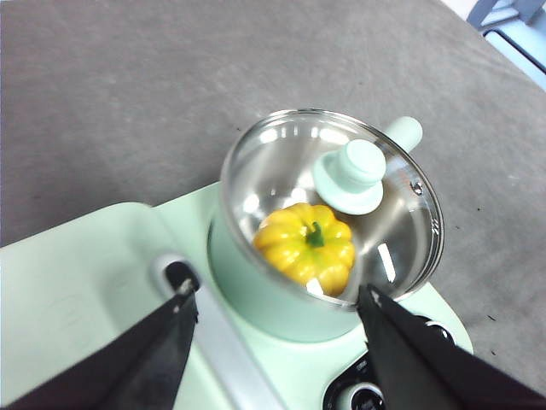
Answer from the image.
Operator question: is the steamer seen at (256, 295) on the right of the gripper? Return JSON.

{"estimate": false}

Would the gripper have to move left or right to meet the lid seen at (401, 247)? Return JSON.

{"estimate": "right"}

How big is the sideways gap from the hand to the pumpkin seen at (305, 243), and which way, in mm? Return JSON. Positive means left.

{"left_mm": -18}

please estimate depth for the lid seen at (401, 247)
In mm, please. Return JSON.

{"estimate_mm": 287}

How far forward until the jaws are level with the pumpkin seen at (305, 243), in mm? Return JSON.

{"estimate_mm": 151}

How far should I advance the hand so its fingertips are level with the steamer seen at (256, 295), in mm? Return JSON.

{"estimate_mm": 110}

